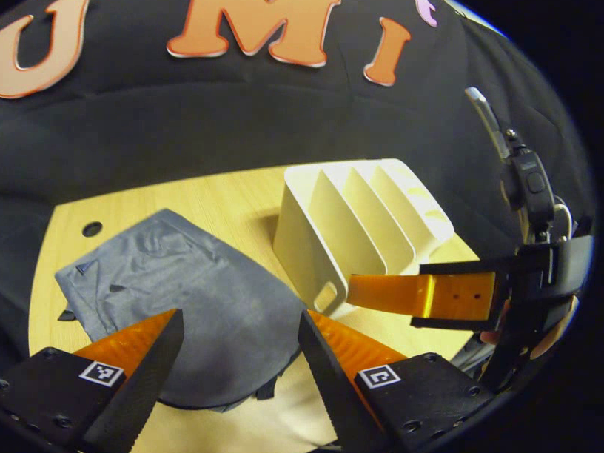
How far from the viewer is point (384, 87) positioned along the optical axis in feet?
2.066

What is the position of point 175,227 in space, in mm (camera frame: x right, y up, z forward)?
(-257, -3, 433)

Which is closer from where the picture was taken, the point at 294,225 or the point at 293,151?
the point at 294,225

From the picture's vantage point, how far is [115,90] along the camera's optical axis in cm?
28.1

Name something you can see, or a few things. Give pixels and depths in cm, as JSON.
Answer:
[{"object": "schoolbag", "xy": [188, 302], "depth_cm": 33.3}]

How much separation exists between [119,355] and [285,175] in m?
0.374

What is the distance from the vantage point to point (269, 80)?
18.02 inches

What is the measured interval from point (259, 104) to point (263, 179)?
10.31 inches

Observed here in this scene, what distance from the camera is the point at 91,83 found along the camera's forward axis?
0.231m

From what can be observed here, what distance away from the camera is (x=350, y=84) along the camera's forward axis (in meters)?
0.557

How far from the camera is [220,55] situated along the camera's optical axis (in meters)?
0.340

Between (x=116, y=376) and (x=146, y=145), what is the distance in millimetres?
573

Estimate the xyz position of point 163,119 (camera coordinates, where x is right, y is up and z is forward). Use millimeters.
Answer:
(-291, 277, 409)

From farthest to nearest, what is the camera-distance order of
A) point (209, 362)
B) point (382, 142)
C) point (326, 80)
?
point (382, 142)
point (326, 80)
point (209, 362)

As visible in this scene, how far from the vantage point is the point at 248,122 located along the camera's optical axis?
54.8 centimetres

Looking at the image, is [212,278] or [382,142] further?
[382,142]

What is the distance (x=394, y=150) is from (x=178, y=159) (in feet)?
3.111

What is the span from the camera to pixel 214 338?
0.297 metres
